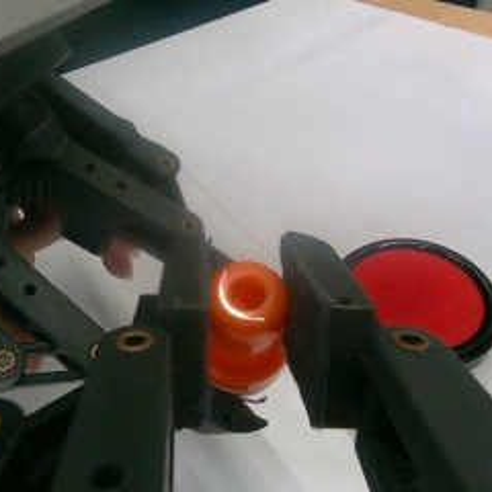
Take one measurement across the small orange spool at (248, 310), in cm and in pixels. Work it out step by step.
True size ≈ 2.9 cm
Edge pixels: (243, 394), (251, 263)
Size in the image = √((251 - 243)² + (394 - 263)²) = 131 px
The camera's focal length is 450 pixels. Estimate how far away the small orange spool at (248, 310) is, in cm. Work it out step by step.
Distance from the camera = focal length · true size / size in the image = 450 · 2.9 / 131 = 10.0 cm
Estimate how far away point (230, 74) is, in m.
0.396
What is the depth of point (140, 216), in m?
0.132
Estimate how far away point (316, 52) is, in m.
0.403
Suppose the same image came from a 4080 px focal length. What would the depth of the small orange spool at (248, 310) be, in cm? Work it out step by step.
Distance from the camera = focal length · true size / size in the image = 4080 · 2.9 / 131 = 90.3 cm
